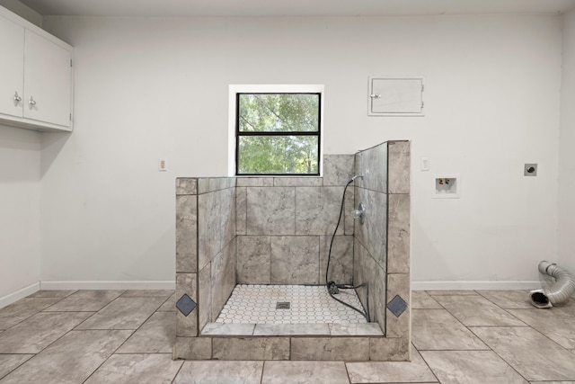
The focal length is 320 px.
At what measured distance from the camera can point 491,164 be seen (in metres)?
2.77

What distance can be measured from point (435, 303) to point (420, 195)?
2.91 ft

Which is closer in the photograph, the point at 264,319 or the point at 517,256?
the point at 264,319

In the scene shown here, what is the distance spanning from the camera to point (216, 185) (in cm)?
203

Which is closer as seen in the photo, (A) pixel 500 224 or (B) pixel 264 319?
(B) pixel 264 319

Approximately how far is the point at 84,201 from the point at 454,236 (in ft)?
10.7

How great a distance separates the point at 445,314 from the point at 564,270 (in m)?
1.21

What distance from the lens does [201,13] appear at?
8.80 ft

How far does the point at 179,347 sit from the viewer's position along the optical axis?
1.70m

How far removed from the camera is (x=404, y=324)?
5.58 ft

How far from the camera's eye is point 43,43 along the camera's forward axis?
2.44 m

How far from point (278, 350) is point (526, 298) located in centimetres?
219

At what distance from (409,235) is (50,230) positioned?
2.94 meters

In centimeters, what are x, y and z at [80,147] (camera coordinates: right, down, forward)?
(-180, -38, 277)

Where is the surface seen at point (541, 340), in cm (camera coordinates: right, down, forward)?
(152, 89, 191)

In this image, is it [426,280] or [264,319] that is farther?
[426,280]

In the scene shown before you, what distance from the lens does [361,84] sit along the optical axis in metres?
2.76

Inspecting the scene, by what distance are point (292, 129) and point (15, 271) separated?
2.57m

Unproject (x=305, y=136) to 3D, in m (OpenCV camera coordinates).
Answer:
(0.17, -0.52, 2.99)

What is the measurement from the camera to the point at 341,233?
2773mm

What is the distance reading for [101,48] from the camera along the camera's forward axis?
2760 mm
